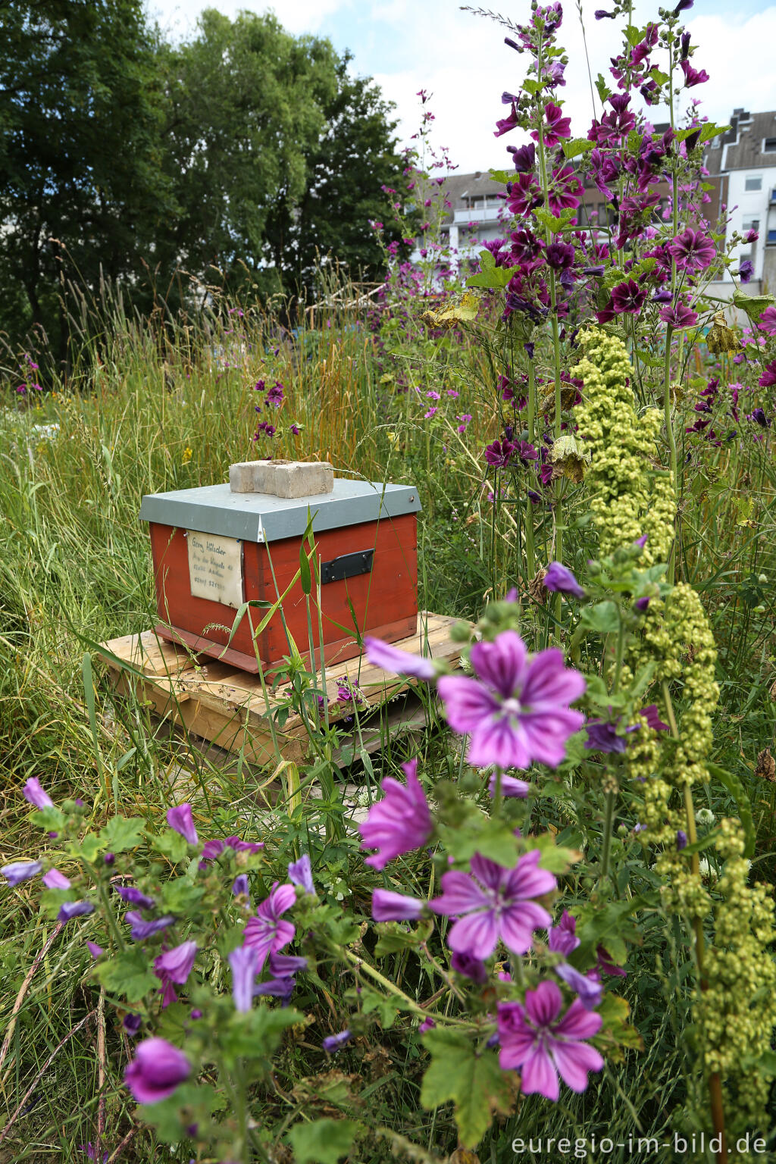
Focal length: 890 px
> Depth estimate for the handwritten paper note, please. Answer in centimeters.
192 centimetres
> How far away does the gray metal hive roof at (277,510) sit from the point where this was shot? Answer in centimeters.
179 centimetres
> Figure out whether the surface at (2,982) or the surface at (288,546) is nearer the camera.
the surface at (2,982)
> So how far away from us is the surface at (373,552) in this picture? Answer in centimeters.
199 centimetres
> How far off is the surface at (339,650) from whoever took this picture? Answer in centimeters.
198 centimetres
